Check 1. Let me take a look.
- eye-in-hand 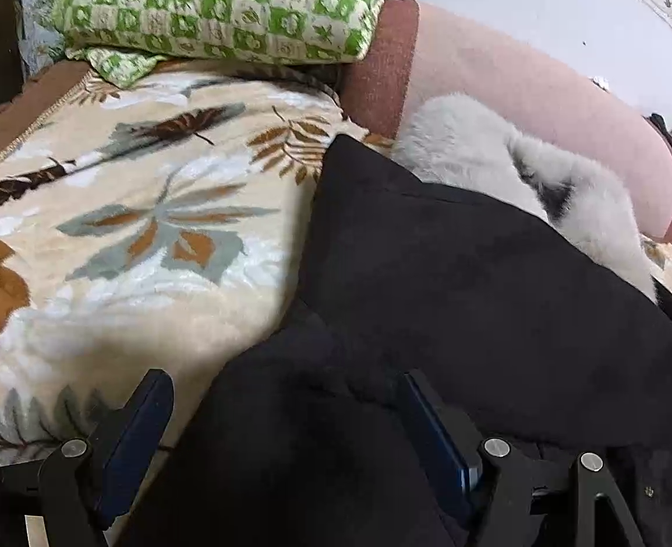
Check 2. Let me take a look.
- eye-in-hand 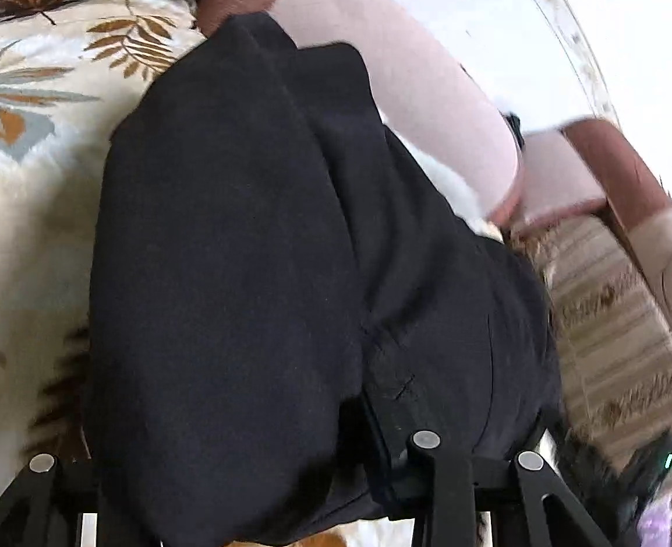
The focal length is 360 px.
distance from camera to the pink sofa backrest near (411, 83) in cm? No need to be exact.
54 cm

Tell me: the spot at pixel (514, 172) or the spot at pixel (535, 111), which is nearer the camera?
the spot at pixel (514, 172)

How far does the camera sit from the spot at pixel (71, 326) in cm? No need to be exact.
14 cm

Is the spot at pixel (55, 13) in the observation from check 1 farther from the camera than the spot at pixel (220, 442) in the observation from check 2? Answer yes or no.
yes

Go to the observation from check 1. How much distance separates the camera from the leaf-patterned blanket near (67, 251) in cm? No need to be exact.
21 cm

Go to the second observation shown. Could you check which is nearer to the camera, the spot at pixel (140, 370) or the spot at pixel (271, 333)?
the spot at pixel (140, 370)

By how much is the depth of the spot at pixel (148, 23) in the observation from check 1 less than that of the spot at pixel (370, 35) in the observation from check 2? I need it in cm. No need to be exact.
11 cm

